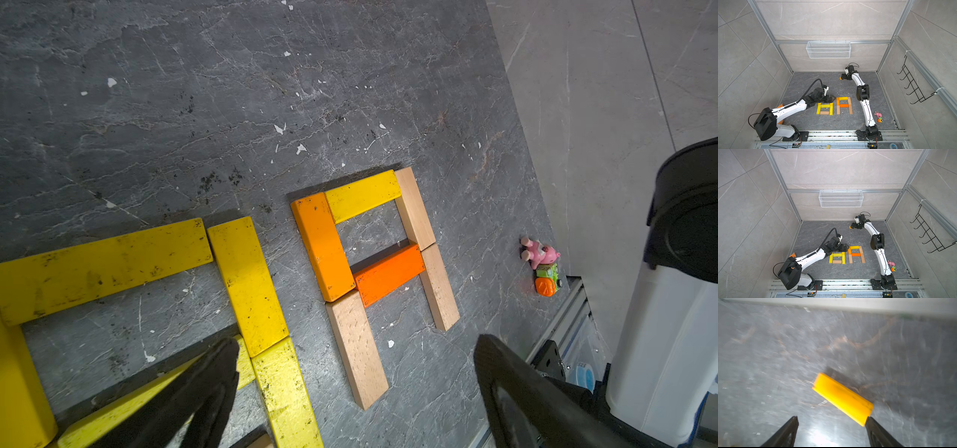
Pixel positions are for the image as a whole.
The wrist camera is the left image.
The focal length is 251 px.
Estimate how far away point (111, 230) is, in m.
0.16
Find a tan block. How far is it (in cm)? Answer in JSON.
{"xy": [357, 348], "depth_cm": 22.0}
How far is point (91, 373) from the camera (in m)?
0.14
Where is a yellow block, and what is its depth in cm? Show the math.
Pixel: (284, 383)
Edge pixels: (264, 403), (306, 392)
Size in the image = √((306 - 264)² + (403 - 392)²) = 43 px
Actual size ≈ 3.0 cm
Depth = focal length · actual size / size in the image = 251 · 3.0 / 43 = 17.5 cm
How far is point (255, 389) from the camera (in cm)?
18.5
